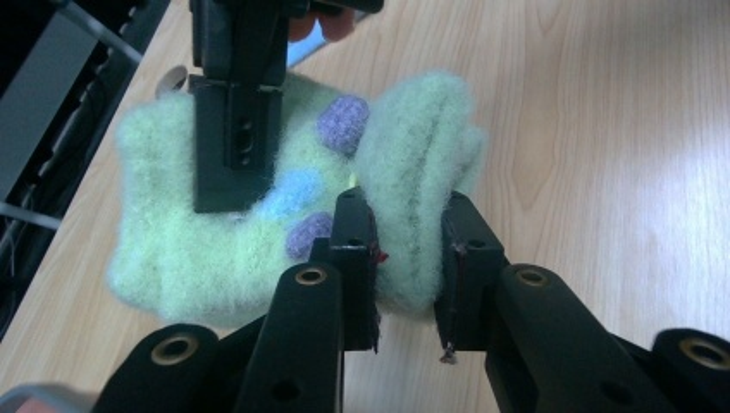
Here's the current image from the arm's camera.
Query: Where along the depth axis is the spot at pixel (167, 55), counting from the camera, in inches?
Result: 18.0 in.
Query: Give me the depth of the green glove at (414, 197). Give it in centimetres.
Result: 9.0 cm.
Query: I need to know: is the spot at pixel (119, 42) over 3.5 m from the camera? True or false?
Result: False.
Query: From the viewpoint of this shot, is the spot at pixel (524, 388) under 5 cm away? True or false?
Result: False.
